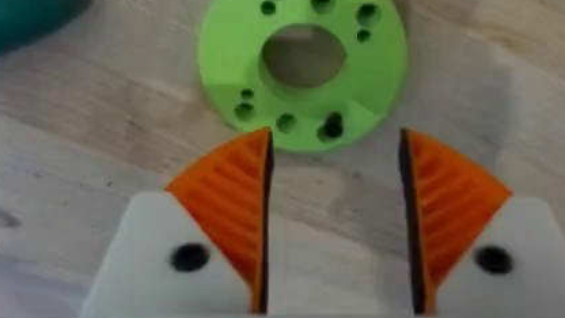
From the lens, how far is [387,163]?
25.8cm

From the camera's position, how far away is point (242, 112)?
0.746 feet

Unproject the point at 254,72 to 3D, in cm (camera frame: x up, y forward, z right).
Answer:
(3.7, 21.1, -1.1)

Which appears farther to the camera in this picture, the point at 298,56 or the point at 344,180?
the point at 344,180

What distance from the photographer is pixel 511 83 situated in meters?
0.229

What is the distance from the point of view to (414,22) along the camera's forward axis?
215 millimetres

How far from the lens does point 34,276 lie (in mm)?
315

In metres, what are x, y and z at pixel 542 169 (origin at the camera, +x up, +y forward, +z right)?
(-0.006, 0.256, 0.140)

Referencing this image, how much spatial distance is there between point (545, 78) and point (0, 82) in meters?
0.257

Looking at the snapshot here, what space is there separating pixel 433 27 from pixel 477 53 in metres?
0.025

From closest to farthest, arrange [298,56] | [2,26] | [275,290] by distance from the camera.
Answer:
[2,26], [298,56], [275,290]

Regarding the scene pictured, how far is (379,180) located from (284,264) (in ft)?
0.266

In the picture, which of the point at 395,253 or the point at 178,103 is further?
the point at 395,253

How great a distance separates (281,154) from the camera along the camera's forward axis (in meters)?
0.258

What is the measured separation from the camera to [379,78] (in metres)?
0.209

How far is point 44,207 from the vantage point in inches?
11.21

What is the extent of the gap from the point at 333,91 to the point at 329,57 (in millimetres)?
18

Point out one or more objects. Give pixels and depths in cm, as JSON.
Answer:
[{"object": "lime-green disc", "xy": [222, 42], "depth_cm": 20.5}]
